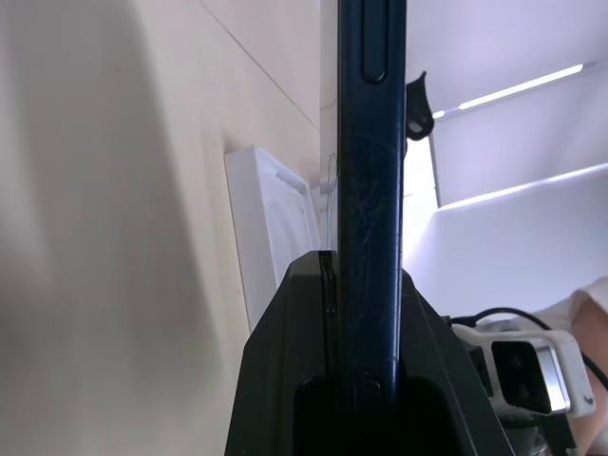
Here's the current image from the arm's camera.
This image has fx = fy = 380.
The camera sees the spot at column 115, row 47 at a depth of 6.3 in.
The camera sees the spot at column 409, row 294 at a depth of 3.0 in.
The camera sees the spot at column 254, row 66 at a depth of 12.7 in.
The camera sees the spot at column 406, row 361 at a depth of 2.5 in.
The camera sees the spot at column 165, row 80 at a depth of 7.4 in.
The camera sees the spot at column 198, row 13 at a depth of 9.6 in.
